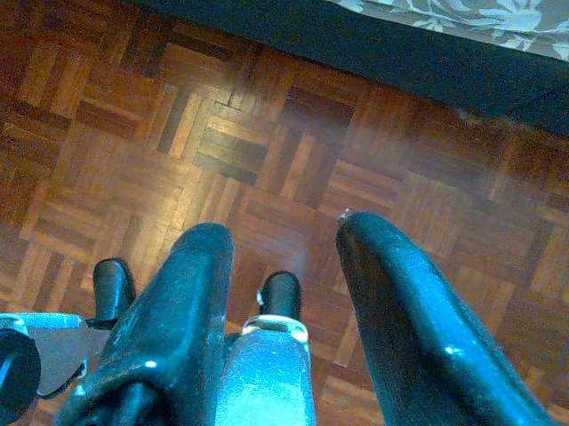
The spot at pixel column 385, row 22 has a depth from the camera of 45.9 cm.
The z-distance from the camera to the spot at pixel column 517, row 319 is 67.3 cm.
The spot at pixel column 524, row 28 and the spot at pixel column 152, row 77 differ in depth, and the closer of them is the spot at pixel column 524, row 28.
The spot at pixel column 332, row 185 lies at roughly 68.0 cm from the camera.
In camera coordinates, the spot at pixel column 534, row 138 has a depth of 66.1 cm.
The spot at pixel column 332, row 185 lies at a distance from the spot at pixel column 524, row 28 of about 36.6 cm.
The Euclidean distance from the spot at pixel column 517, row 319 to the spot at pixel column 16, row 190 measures 101.3 cm.
